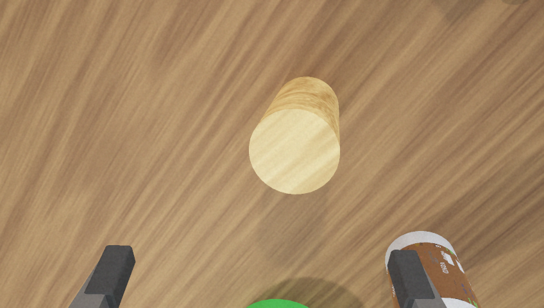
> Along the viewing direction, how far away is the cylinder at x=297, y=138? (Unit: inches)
~7.4 inches.
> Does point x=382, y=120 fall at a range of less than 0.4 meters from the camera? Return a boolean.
True
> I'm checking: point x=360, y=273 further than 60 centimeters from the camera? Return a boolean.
False
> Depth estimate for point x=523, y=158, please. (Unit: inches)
~10.3 inches.
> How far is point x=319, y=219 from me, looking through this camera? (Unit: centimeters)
~30.1 centimeters.
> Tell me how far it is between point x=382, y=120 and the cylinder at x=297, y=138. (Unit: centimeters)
~10.1 centimeters.
